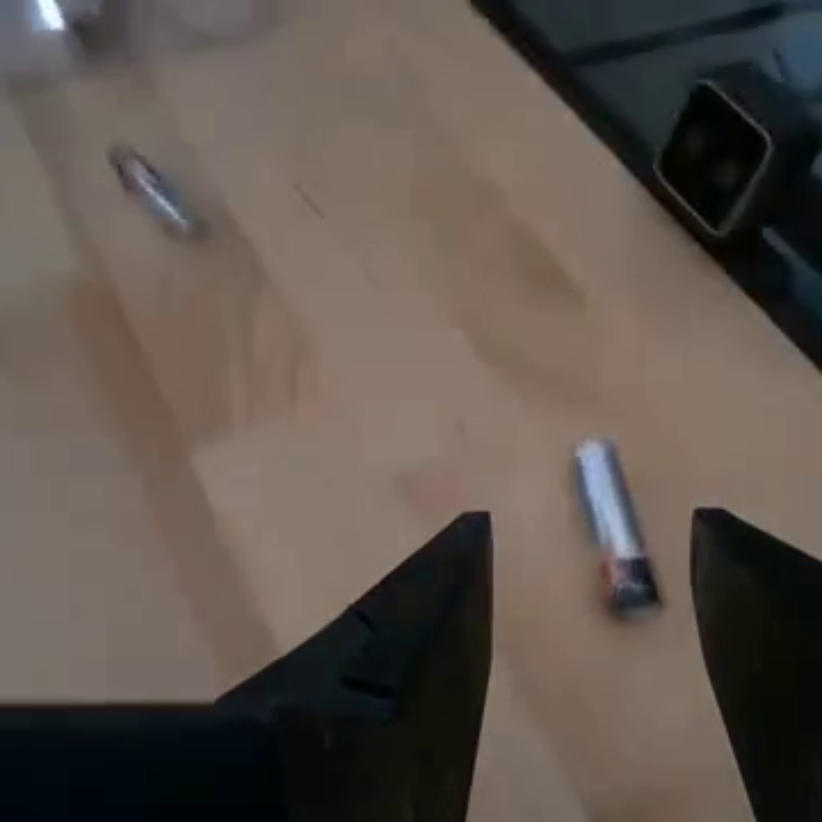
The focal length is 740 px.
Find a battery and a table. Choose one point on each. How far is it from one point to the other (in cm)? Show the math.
Battery: at (615, 524), depth: about 20.3 cm
Table: at (236, 412), depth: about 21.4 cm
Gap across the image: about 11.2 cm
Depth gap = 21.4 - 20.3 = 1.1 cm
Distance = sqrt(gap across the image^2 + depth gap^2) = sqrt(11.2^2 + 1.1^2) = 11.3 cm
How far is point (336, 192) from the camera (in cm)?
26.7
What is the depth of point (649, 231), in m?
0.281
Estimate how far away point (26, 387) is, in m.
0.208
